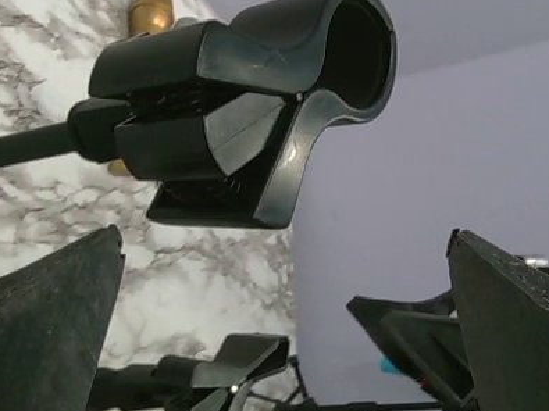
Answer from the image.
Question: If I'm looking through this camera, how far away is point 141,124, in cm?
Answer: 13.4

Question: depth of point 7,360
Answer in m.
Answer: 0.096

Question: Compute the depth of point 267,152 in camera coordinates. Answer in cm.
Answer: 13.7

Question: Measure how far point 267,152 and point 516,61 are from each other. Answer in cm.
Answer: 97.6

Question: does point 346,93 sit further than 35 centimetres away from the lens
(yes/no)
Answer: no

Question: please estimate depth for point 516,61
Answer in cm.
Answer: 96.6

